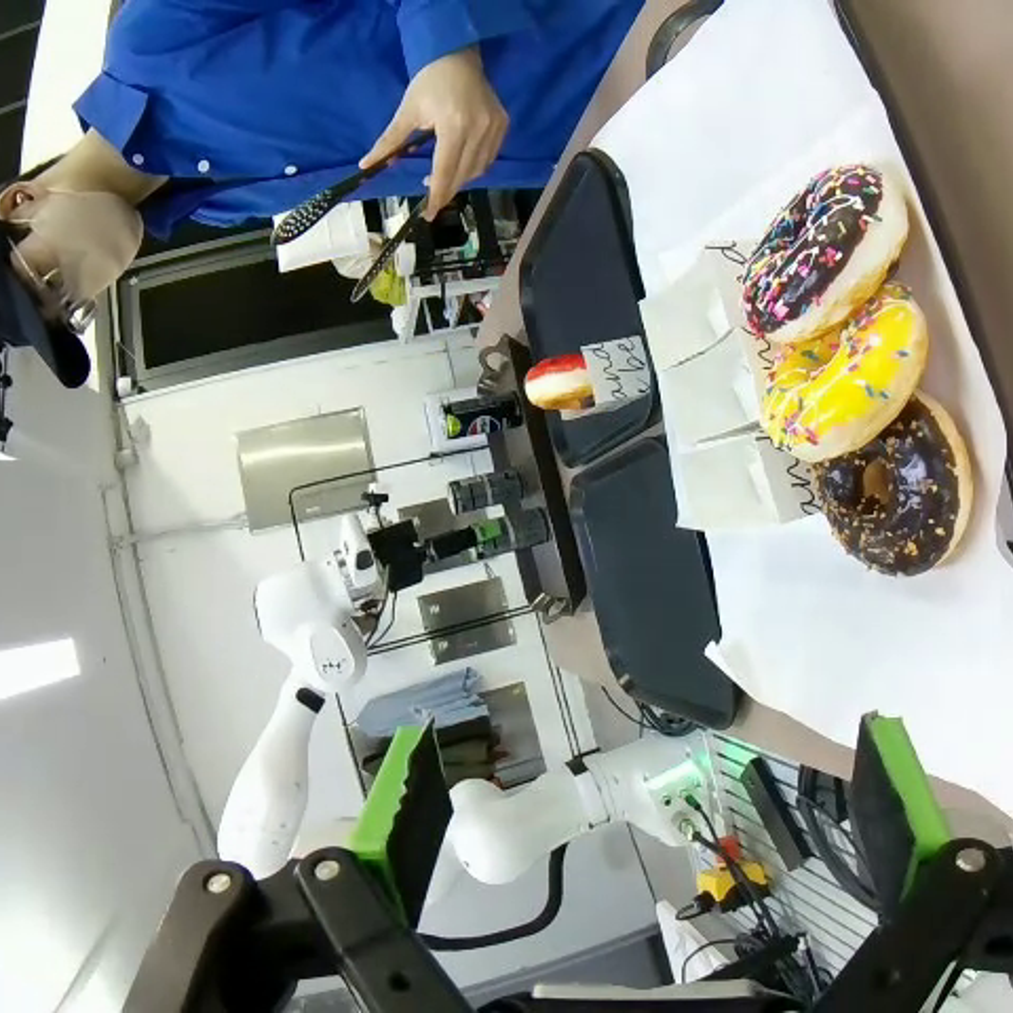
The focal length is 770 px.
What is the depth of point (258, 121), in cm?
59.2
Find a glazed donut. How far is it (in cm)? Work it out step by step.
Location: (560, 380)
Opposite edges: (553, 357), (563, 411)
Span in pixels = √((563 - 553)² + (411 - 357)²) = 55 px
True span ≈ 4.8 cm
Distance from the camera = focal length · true span / span in pixels = 770 · 4.8 / 55 = 67.2 cm
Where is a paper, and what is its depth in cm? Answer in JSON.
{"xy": [946, 657], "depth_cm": 36.1}
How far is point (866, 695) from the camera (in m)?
0.42
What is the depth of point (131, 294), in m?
2.93
